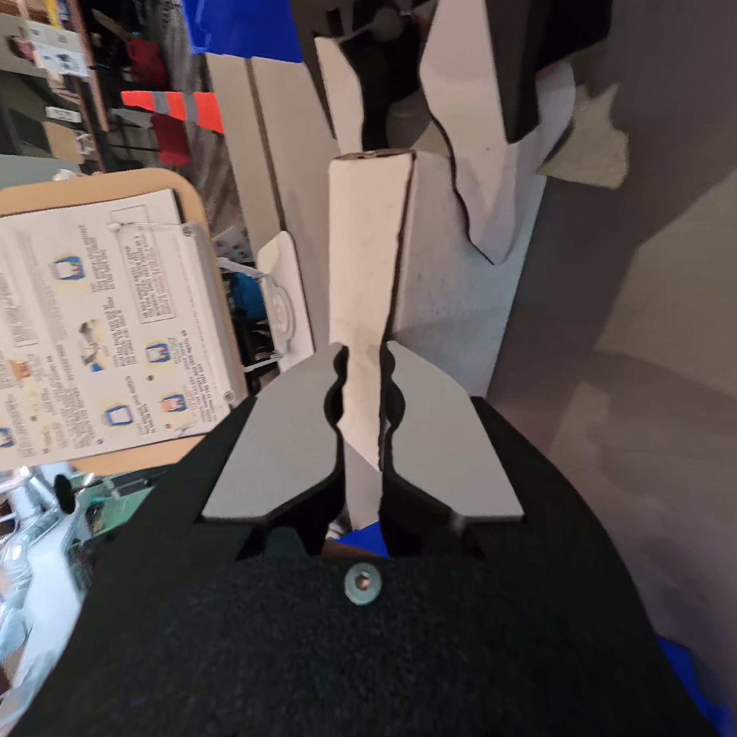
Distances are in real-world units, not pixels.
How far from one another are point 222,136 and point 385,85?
3.18 metres

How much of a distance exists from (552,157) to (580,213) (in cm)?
3.4

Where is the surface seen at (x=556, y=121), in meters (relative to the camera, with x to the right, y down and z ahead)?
(0.072, -0.094, 0.118)

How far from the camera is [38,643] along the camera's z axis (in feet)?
12.21

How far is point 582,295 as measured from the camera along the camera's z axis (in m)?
0.17

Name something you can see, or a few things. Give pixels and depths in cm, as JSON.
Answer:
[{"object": "tan board", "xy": [196, 206], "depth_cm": 35.2}]

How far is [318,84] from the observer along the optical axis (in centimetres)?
14.4

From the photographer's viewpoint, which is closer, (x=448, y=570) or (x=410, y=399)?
(x=448, y=570)

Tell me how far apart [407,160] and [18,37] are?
4810mm

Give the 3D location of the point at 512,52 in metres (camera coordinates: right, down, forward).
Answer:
(0.039, -0.085, 0.083)

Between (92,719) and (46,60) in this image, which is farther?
(46,60)

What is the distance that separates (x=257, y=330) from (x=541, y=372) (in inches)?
95.49

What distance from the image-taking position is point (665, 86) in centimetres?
12.4

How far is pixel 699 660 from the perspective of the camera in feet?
0.53

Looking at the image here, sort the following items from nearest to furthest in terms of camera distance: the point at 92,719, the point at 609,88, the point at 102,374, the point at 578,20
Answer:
1. the point at 92,719
2. the point at 578,20
3. the point at 609,88
4. the point at 102,374

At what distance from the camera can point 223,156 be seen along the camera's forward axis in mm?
2617

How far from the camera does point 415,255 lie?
12.4cm

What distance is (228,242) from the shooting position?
6.899 ft
